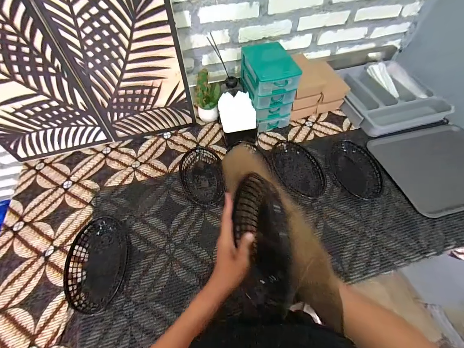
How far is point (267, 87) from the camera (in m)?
0.641
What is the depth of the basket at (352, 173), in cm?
62.8
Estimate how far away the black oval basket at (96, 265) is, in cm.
49.5
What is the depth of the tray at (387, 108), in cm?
78.1
